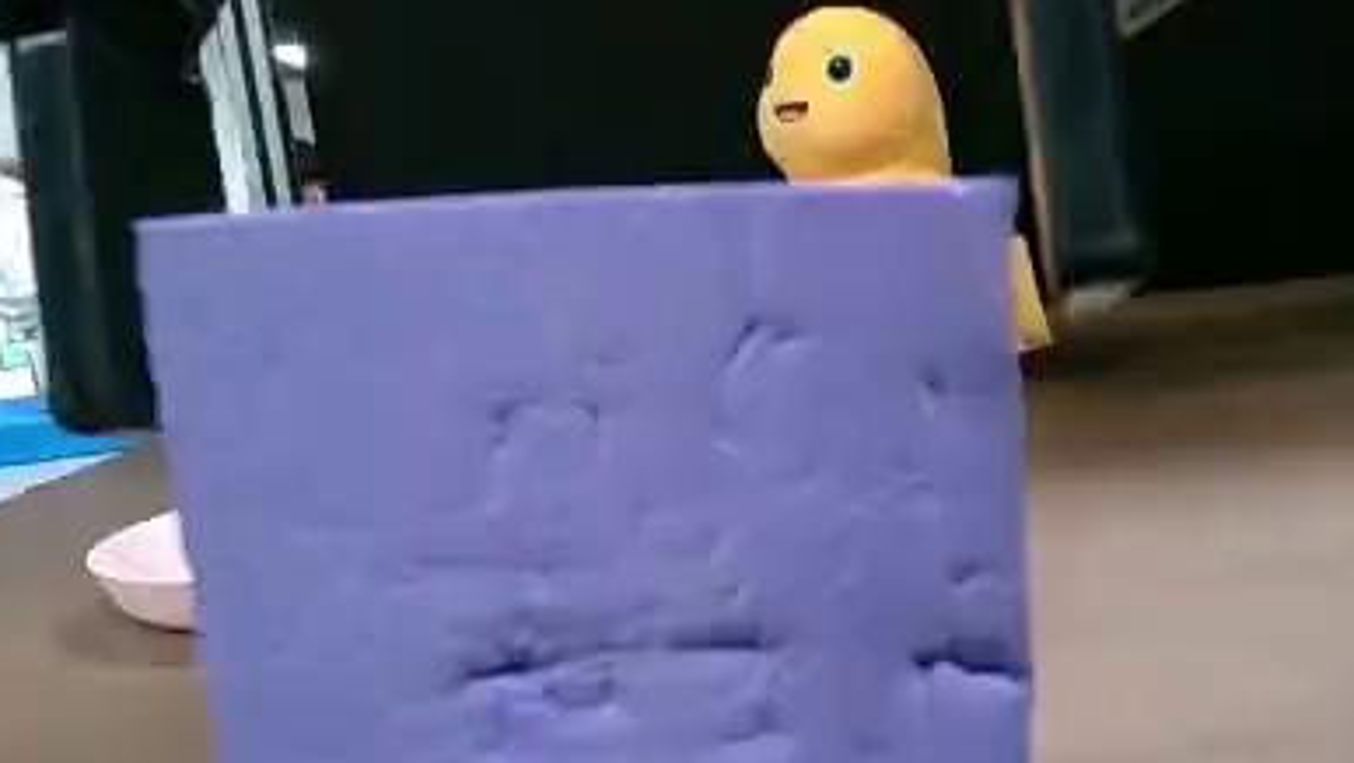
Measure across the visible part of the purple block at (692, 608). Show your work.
True size ≈ 5.7 cm
Opposite edges: (205, 629), (1027, 595)
Size in the image = √((1027 − 205)² + (629 − 595)²) = 823 px
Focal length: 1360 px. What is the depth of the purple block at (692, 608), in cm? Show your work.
Depth = focal length × true size ÷ size in the image = 1360 × 5.7 ÷ 823 = 9.4 cm
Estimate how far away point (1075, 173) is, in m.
0.154
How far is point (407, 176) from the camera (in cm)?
131.0
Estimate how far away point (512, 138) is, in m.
1.304
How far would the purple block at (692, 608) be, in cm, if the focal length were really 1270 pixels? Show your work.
Depth = focal length × true size ÷ size in the image = 1270 × 5.7 ÷ 823 = 8.8 cm
